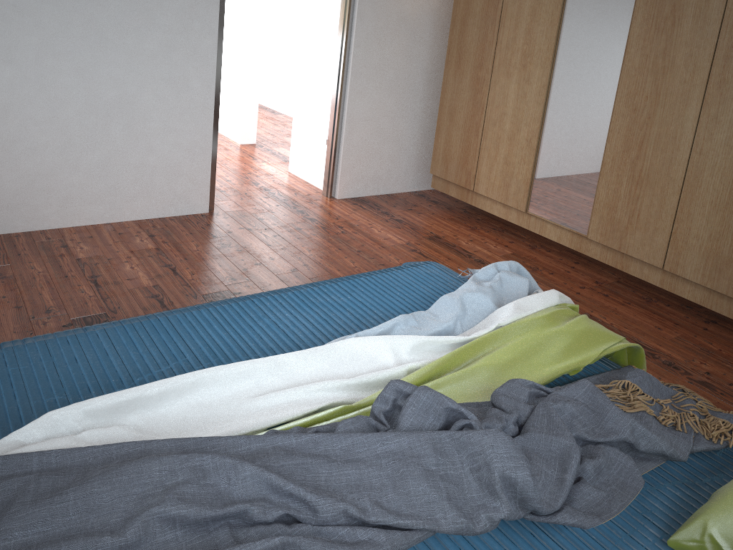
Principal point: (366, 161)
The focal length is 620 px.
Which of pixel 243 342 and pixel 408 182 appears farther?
pixel 408 182

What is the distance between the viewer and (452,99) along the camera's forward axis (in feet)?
13.9

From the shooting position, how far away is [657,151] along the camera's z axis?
3.08m

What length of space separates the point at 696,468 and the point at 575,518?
0.54 meters

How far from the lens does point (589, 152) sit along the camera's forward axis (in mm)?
3408

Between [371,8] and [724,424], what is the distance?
10.3 feet

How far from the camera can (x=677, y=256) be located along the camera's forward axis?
3.03 metres

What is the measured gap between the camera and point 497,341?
6.25ft

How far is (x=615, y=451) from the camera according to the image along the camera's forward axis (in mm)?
1434

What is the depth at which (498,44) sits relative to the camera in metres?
3.87

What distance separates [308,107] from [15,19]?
210cm

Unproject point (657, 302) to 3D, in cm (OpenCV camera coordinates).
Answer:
(151, 73, 325)

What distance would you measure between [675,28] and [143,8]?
8.77 ft

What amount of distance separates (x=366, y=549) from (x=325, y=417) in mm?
432

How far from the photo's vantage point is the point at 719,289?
2876mm

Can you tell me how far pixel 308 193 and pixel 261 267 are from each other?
1347 millimetres

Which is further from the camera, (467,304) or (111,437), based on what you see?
(467,304)

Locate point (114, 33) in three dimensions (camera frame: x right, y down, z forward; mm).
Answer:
(-1310, -666, 3242)

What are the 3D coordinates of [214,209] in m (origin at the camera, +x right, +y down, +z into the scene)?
(-0.95, 0.30, 3.89)

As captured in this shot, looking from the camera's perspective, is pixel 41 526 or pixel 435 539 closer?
pixel 41 526

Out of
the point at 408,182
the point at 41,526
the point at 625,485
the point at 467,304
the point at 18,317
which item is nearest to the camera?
the point at 41,526

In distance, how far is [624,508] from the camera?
1284 mm

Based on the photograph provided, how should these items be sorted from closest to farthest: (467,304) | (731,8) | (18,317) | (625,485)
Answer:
1. (625,485)
2. (467,304)
3. (18,317)
4. (731,8)
